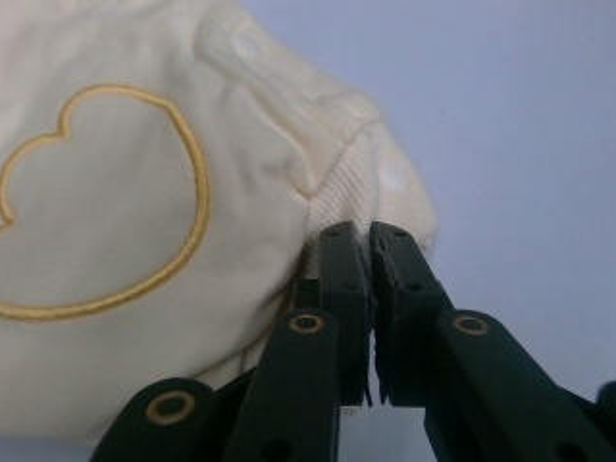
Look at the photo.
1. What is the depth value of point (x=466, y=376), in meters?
Approximately 0.058 m.
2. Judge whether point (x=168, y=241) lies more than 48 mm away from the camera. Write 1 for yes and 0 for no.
1
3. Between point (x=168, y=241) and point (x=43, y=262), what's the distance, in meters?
Approximately 0.032 m.
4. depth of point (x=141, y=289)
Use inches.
Approximately 4.3 in.
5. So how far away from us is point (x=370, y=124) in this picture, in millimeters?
Approximately 131 mm.
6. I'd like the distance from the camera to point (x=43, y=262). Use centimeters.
Approximately 11.2 cm.
